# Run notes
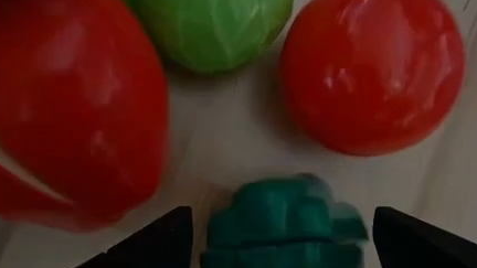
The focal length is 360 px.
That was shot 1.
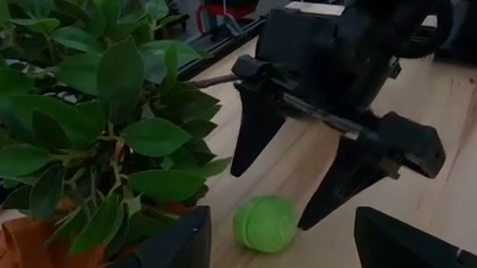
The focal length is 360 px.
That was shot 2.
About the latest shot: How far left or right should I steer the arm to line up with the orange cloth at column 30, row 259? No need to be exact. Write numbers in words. Nineteen centimetres left
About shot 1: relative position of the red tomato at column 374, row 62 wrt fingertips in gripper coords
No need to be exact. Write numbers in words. Two centimetres right, five centimetres up, zero centimetres forward
